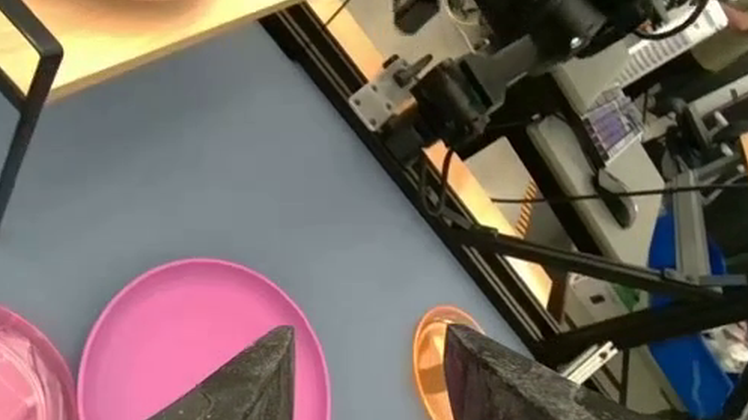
Operator: What vertical jog, in the tool frame, puts the fingertips in line with the orange plate near [429, 389], in cm? Positive means up.
Robot: -24.8
Operator: Where's the orange plate near [429, 389] relative to the claw, left or right?
Robot: right
Operator: Still short of the orange plate near [429, 389] after the jaws advance 60 cm straight ahead?
Robot: no
